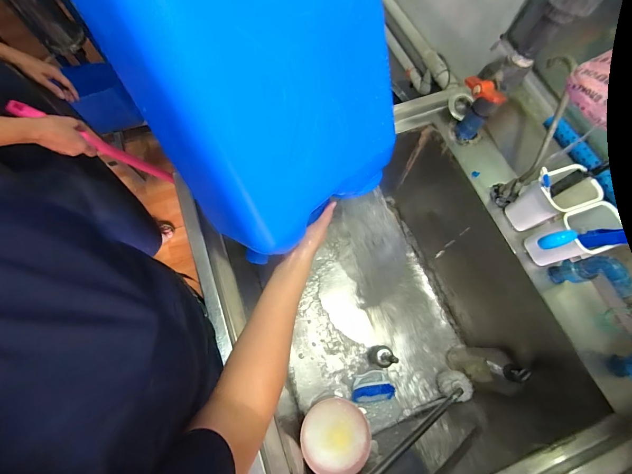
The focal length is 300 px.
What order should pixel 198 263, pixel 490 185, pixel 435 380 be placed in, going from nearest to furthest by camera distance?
pixel 198 263
pixel 490 185
pixel 435 380

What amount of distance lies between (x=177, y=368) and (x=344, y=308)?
2.287ft

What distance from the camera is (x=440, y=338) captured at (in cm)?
86.0

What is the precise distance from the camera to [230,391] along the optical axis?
0.341m

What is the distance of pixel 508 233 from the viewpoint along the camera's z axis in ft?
1.924

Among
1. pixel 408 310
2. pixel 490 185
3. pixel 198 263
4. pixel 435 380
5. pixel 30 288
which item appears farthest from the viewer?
pixel 408 310

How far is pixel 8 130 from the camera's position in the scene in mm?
528

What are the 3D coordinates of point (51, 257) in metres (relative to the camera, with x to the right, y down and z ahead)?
(-0.189, 0.015, 0.211)

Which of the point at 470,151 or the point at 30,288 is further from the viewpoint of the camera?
the point at 470,151

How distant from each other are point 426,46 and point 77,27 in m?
1.166

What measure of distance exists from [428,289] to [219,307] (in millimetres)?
660

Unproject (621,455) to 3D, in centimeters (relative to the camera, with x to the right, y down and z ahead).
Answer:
(44.4, 31.7, 42.9)

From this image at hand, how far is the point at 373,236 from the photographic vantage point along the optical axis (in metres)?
0.662

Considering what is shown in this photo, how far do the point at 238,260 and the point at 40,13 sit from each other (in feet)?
3.588

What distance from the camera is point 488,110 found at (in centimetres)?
58.3

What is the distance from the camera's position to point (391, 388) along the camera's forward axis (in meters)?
0.762

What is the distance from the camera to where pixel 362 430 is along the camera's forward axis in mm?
642

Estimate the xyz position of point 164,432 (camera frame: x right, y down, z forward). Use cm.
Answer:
(-10.9, 14.0, 21.2)

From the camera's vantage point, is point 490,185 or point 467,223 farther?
point 467,223

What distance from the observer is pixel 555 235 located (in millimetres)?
430

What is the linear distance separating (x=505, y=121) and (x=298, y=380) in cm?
79.9

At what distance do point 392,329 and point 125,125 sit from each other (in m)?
1.474

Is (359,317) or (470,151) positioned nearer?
(470,151)
